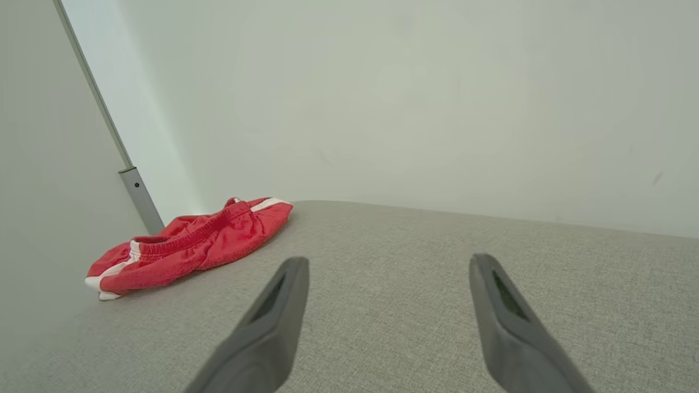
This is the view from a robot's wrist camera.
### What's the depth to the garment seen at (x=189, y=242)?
~494 mm.

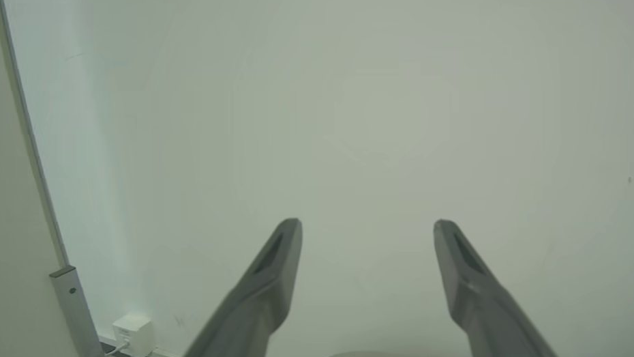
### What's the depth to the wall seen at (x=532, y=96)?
~425 mm.

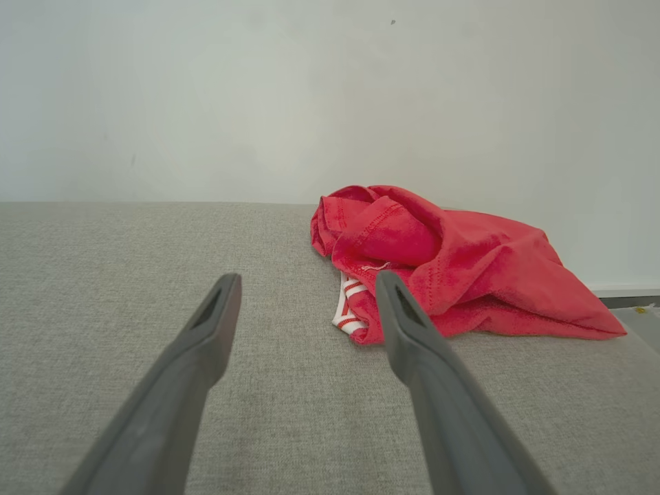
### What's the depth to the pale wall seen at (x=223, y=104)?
~483 mm.

